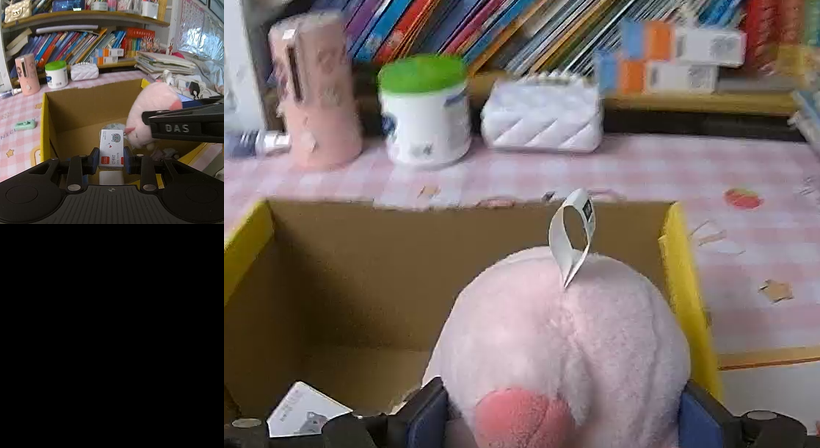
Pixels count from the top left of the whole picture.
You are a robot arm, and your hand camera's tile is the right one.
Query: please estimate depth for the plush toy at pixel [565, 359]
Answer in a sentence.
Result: The camera is 11.7 centimetres from the plush toy at pixel [565, 359].
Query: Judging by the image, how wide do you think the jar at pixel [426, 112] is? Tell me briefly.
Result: Around 9.2 centimetres across.
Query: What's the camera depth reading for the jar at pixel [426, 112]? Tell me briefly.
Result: Approximately 52.8 centimetres.
